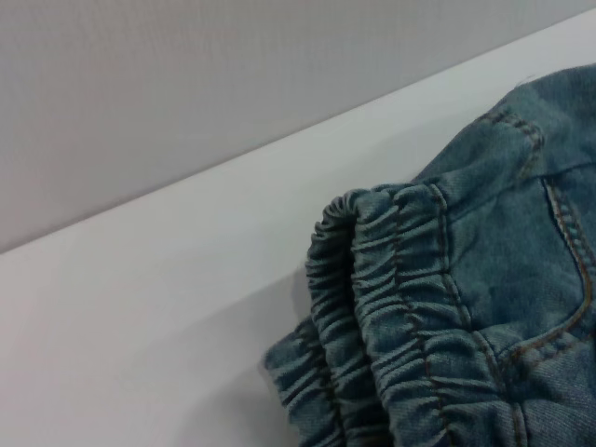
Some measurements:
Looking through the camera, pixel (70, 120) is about 27.7 centimeters away.
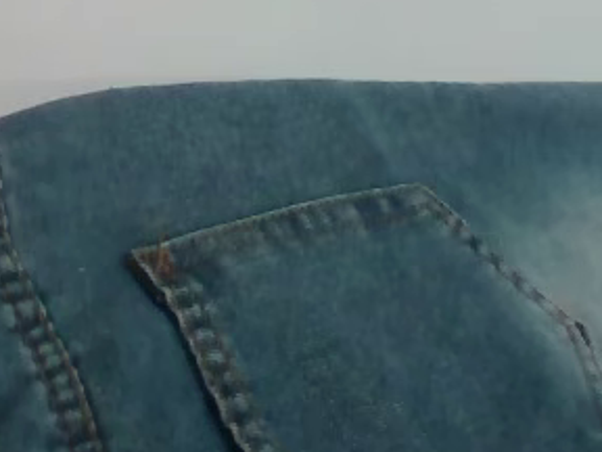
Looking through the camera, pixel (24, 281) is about 29.9 centimeters away.
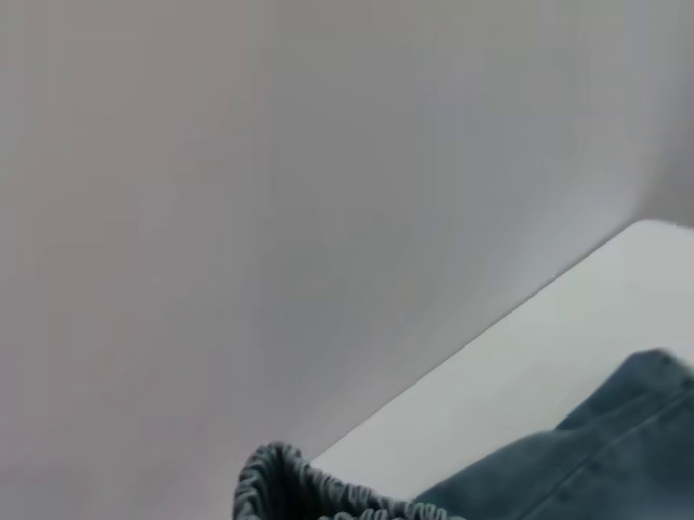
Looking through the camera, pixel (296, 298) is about 38.7 centimeters away.
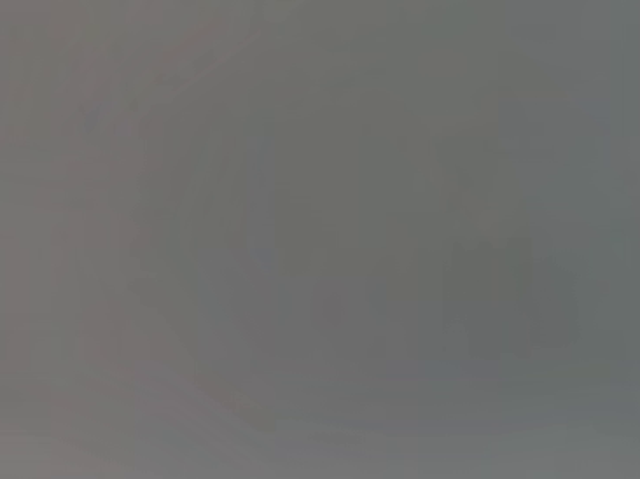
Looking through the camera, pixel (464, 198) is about 36.1 centimeters away.
